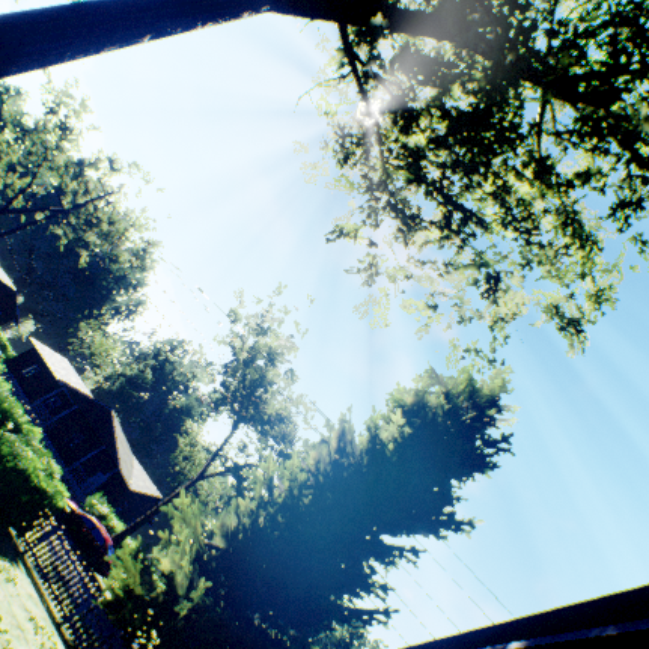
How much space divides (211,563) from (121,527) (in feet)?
81.4

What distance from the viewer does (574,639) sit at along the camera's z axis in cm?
230

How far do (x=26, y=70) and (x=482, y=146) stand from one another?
600 cm

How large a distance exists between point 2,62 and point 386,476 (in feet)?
42.4

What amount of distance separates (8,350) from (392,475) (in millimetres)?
64146

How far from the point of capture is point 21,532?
525 inches

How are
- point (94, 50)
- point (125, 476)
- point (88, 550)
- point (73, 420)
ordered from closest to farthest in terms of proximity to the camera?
1. point (94, 50)
2. point (88, 550)
3. point (125, 476)
4. point (73, 420)

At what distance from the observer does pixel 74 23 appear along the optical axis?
559 cm

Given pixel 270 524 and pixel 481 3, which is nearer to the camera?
pixel 481 3

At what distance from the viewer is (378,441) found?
15275mm

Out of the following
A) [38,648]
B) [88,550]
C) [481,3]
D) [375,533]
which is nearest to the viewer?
[481,3]

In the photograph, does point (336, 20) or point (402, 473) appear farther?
point (402, 473)

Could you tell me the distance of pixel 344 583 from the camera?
1228 centimetres

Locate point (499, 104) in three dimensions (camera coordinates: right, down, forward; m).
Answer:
(2.51, -3.16, 7.55)

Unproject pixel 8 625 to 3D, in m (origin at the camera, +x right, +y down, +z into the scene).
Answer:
(-6.54, 6.24, 9.00)

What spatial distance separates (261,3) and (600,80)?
5.16 meters

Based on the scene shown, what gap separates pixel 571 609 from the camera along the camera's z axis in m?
2.37

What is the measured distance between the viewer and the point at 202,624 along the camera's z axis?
33.9 feet

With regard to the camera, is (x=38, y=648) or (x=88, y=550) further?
(x=88, y=550)

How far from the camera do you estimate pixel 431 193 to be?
549 inches

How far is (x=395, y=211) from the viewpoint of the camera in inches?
409

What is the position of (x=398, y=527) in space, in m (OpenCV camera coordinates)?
(2.17, 6.17, 14.23)

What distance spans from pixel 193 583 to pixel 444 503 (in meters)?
7.71
